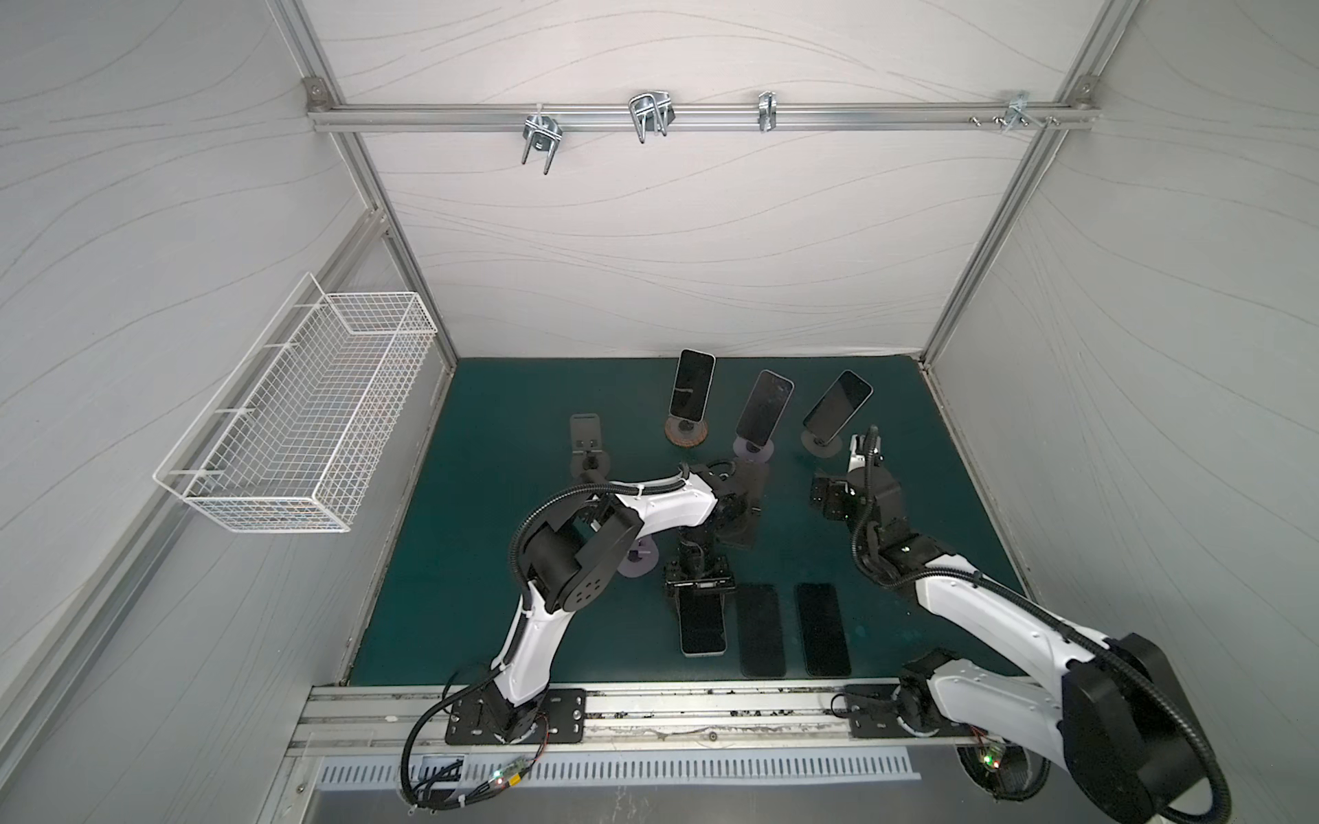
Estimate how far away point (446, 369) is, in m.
1.257
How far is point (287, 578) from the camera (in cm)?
72.9
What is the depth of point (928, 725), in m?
0.679
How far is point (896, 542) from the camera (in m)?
0.672
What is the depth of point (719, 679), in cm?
78.8
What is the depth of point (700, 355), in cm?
100.9
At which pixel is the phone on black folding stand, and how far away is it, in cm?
(825, 645), 81.6 cm
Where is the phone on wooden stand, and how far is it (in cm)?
(697, 368), 102.1 cm
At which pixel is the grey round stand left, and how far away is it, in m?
(589, 464), 1.058 m
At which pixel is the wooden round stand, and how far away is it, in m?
(684, 435), 1.101 m
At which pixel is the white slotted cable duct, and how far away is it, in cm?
(686, 767), 71.4 cm
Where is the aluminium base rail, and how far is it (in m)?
(339, 719), 0.763 m
